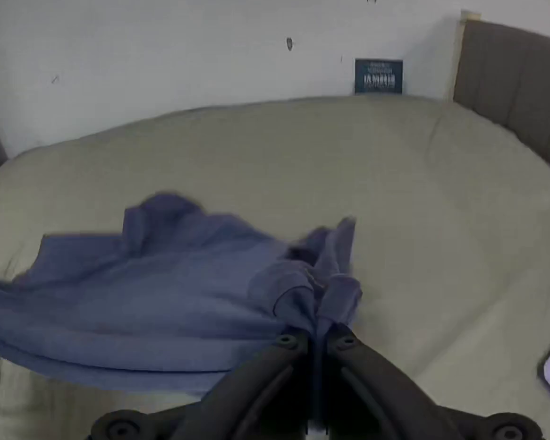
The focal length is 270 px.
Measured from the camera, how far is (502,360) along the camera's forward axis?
17.9 cm

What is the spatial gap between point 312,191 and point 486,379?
1.147 feet

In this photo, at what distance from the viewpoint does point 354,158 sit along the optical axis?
481 mm

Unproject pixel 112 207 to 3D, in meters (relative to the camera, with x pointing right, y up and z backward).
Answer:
(-0.319, 0.022, -0.467)

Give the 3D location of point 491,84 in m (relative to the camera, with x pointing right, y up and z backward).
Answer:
(0.580, 0.379, -0.505)

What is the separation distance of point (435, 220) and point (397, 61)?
2.351ft

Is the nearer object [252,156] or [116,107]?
[252,156]

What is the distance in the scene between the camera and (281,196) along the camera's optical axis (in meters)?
0.422

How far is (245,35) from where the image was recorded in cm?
72.9

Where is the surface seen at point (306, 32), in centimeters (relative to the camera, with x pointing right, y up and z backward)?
(7.9, 59.6, -71.7)

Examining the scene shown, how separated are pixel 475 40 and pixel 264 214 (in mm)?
823

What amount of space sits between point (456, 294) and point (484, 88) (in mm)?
672

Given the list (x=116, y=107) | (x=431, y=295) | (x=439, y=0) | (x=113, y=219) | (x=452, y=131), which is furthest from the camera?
(x=116, y=107)

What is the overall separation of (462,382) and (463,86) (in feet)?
2.824

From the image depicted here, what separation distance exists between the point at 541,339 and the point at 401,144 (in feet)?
1.449

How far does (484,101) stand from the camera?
1.804ft

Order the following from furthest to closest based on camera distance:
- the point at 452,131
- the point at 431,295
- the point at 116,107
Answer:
the point at 116,107 → the point at 452,131 → the point at 431,295

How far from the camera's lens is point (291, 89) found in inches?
33.28

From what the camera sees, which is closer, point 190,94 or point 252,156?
point 252,156

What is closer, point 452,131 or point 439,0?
point 452,131

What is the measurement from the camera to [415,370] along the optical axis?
20.2 cm

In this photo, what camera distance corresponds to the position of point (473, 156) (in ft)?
1.376

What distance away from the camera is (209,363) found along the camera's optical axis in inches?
7.18
